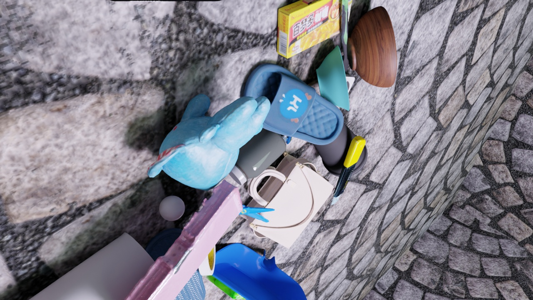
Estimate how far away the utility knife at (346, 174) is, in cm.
82.0
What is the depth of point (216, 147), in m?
0.475
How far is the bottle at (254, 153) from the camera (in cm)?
68.0
